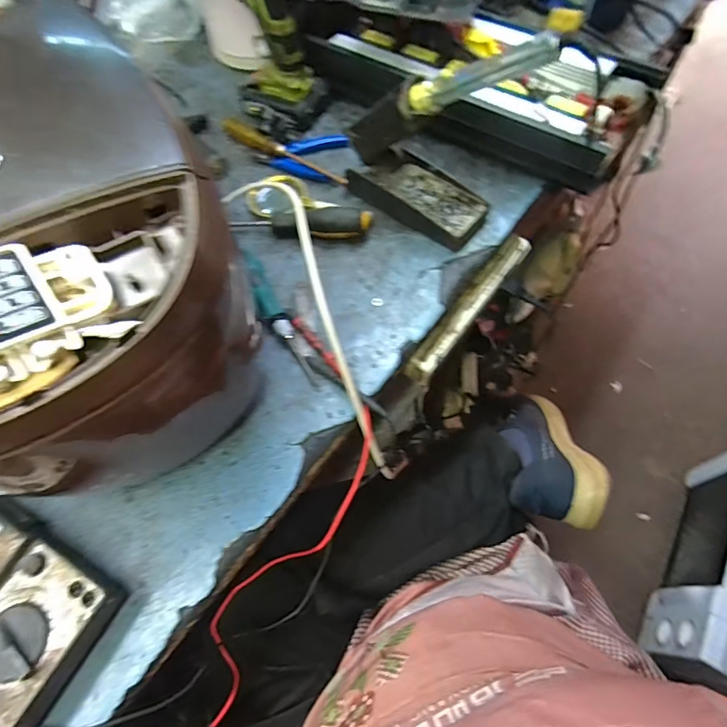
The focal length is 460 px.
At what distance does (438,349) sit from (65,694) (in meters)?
0.428

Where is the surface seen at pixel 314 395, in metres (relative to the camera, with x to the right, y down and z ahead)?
(-0.047, 0.031, 0.443)

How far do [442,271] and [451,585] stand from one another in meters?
0.362

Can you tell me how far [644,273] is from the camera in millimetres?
1475

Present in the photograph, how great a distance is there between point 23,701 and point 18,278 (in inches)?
11.32

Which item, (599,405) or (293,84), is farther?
(599,405)

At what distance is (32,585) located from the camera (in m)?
0.339

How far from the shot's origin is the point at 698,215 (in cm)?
161.4

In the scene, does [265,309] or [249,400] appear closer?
[249,400]

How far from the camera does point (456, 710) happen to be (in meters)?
0.296

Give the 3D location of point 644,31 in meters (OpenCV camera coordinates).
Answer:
(0.413, -0.488, 0.673)

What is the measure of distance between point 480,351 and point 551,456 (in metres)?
0.750

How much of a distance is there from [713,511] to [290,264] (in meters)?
1.070

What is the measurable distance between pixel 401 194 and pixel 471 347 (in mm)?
846

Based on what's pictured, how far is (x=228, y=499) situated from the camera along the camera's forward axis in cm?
39.6

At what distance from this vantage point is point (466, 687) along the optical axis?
313 millimetres

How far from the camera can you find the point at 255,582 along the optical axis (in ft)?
1.561

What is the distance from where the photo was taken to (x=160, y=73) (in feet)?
2.260

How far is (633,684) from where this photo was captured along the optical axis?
10.57 inches

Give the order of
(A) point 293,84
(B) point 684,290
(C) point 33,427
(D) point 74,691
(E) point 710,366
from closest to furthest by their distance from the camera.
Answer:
(C) point 33,427 < (D) point 74,691 < (A) point 293,84 < (E) point 710,366 < (B) point 684,290

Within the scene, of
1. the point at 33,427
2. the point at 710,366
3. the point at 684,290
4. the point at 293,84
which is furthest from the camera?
the point at 684,290

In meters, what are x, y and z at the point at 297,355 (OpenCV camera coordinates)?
(-0.065, -0.007, 0.454)

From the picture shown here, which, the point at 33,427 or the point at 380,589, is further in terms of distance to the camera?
the point at 380,589
